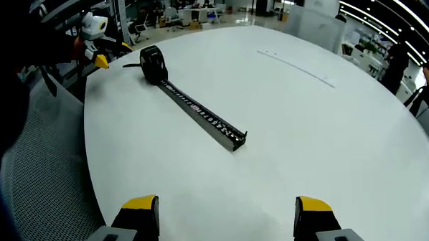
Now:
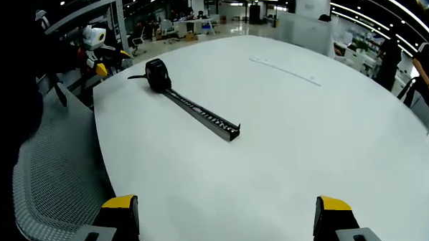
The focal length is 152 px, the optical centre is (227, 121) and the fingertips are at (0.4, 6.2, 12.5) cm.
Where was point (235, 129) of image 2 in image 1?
[240, 137]
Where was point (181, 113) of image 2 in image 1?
[177, 111]
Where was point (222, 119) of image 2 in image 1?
[224, 122]
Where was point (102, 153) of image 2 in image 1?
[89, 158]
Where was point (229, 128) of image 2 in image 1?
[234, 135]
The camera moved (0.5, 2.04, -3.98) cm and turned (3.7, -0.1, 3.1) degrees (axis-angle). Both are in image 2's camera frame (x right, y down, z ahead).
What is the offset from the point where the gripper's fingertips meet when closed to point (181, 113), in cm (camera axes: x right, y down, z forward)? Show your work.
Match in image 1: (177, 111)
Lens distortion: small
With the camera's turn undone = (177, 111) rotated by (-3.7, 0.1, -3.1) degrees = (177, 124)
Shift in y = 124 − 113 = 11 px
Pixels from centre = 124 − 121 = 3 px
Depth = (focal length × move down − pixels from centre × move ahead) ÷ shift = (152 × 2.04 − 3 × (-3.98)) ÷ 11 = (310.08 − (-11.94)) ÷ 11 = 322.02 ÷ 11 = 29.3 cm
Right of the camera ≈ -9.1 cm
Down from the camera ≈ -1.6 cm
From the fingertips = (right, down, depth) − fingertips = (-9.1, -1.6, 29.3) − (0.4, 6.2, 12.5) = (-9.5, -7.8, 16.8) cm
Would closing now pinch that exact spot? no
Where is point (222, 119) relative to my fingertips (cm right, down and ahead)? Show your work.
Match in image 1: (224, 122)
Lens distortion: small
With the camera's turn undone = (224, 122) rotated by (-3.7, 0.1, -3.1) degrees = (225, 132)
Shift in y = 132 − 119 = 13 px
Pixels from centre = 132 − 121 = 11 px
Depth = (focal length × move down − pixels from centre × move ahead) ÷ shift = (152 × 2.04 − 11 × (-3.98)) ÷ 13 = (310.08 − (-43.78)) ÷ 13 = 353.86 ÷ 13 = 27.2 cm
Right of the camera = (x − centre x) × depth ÷ focal length = (222 − 227) × 27.2 ÷ 152 = -0.9 cm
Down from the camera = (y − centre y) × depth ÷ focal length = (119 − 121) × 27.2 ÷ 152 = -0.4 cm
From the fingertips = (right, down, depth) − fingertips = (-0.9, -0.4, 27.2) − (0.4, 6.2, 12.5) = (-1.3, -6.6, 14.7) cm
Would closing now pinch that exact spot? no
